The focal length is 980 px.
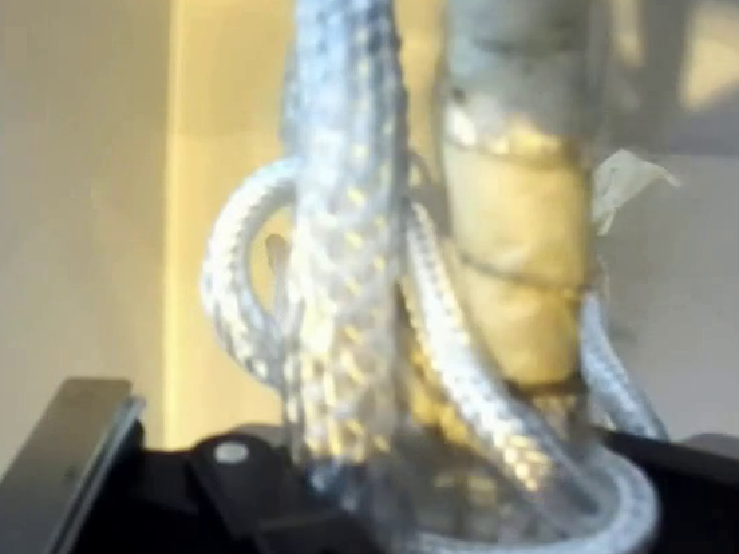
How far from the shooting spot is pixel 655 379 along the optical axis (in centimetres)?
38.1

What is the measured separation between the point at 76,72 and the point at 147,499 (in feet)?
0.832

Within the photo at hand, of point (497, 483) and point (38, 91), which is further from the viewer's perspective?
point (38, 91)

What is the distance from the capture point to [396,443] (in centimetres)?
12.9

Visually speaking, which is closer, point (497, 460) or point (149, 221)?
point (497, 460)

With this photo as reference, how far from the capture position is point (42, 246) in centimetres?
33.7

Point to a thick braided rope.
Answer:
[352,179]

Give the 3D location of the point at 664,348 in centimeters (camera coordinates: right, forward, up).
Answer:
(10.8, 37.8, -2.7)

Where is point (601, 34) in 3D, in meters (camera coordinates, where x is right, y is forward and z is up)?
(0.081, 0.359, 0.086)

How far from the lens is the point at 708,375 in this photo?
1.234ft

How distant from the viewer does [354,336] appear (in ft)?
0.423

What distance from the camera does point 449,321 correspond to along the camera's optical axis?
0.436 ft

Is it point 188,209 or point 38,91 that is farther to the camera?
point 188,209

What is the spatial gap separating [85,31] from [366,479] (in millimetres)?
263

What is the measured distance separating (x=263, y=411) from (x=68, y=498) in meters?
0.314

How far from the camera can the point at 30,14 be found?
31.1cm

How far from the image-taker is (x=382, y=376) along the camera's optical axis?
129 millimetres

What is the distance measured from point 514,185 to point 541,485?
0.040 m
